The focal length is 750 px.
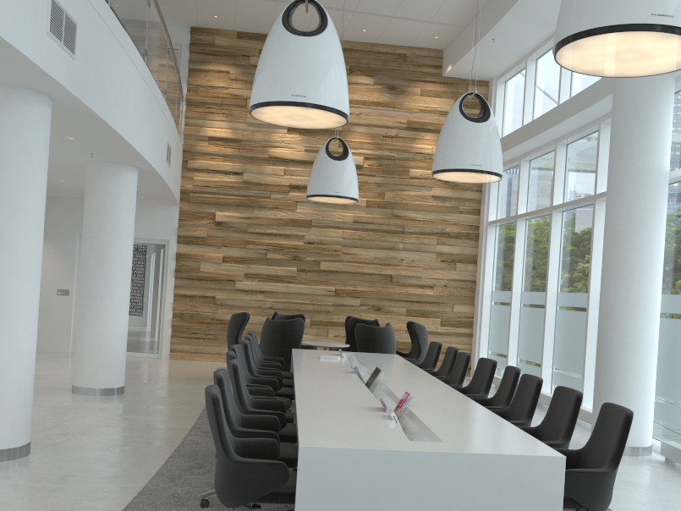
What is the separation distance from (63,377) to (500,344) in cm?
787

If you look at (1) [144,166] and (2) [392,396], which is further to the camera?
(1) [144,166]

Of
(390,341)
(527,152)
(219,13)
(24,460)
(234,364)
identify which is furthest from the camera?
(219,13)

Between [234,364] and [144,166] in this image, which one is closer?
[234,364]

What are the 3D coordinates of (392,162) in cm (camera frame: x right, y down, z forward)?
(108, -192, 1552)

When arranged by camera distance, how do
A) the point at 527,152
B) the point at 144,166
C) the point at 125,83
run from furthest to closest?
the point at 527,152
the point at 144,166
the point at 125,83

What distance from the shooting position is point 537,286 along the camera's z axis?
12893 mm

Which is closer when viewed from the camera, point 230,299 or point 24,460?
point 24,460

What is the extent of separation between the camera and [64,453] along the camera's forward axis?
6663 millimetres

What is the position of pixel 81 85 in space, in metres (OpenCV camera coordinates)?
(-2.24, -1.48, 6.73)

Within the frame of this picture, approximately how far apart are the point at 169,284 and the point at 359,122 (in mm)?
5074

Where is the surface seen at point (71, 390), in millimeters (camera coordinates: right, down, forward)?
(-3671, 1849, 10363)

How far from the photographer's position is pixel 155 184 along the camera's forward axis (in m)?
12.2

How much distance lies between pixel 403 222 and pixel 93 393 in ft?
24.7

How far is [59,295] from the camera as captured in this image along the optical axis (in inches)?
598

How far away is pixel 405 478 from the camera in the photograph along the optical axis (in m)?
4.05

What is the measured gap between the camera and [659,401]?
863cm

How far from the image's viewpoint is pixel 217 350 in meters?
15.2

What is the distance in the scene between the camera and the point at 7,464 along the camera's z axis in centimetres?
618

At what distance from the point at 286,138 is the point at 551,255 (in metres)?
6.13

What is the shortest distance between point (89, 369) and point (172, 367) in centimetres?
384

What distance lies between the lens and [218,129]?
15422 millimetres

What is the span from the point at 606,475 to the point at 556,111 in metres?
7.97
